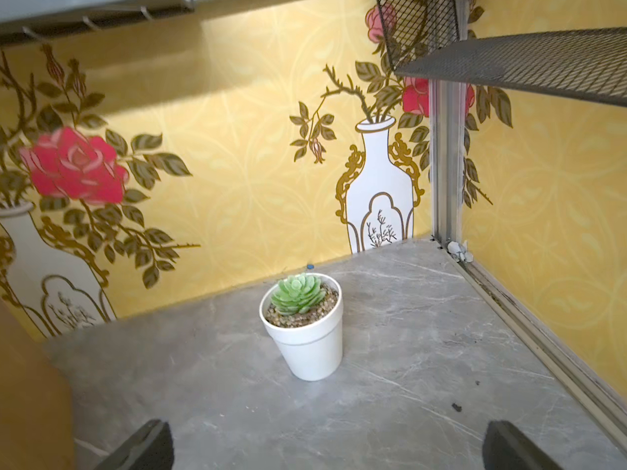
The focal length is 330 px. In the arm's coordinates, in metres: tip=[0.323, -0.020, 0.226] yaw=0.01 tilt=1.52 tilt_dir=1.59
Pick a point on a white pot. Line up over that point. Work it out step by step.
White pot: at (307, 335)
Where the gripper would land: below the image
Error right in the image ~ -0.041 m
Error up in the image ~ 0.201 m
Image right, in the arm's axes = (cos(yaw), sin(yaw)) = (cos(0.01), sin(0.01)) = (1.000, 0.010)
Image up, in the arm's axes = (-sin(yaw), cos(yaw)) = (-0.010, 1.000)
Move = error right * image right + error up * image up = -0.041 * (1.000, 0.010) + 0.201 * (-0.010, 1.000) = (-0.043, 0.201) m
Goal = tip + move = (0.323, -0.020) + (-0.043, 0.201) = (0.280, 0.181) m
Length of the move = sqrt((-0.043)**2 + 0.201**2) = 0.206 m
Lined up to begin with (within 0.02 m)? 0.206 >= 0.02, so no
